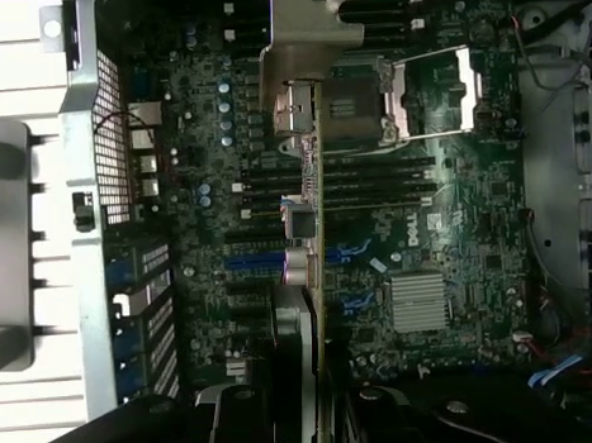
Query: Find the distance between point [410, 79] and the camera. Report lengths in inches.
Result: approximately 16 in
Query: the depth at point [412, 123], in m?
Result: approximately 0.39 m
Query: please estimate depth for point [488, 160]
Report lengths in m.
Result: approximately 0.40 m
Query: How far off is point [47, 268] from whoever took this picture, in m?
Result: approximately 0.40 m
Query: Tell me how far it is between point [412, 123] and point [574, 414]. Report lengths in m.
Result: approximately 0.24 m
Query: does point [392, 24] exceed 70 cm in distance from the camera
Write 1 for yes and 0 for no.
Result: 0
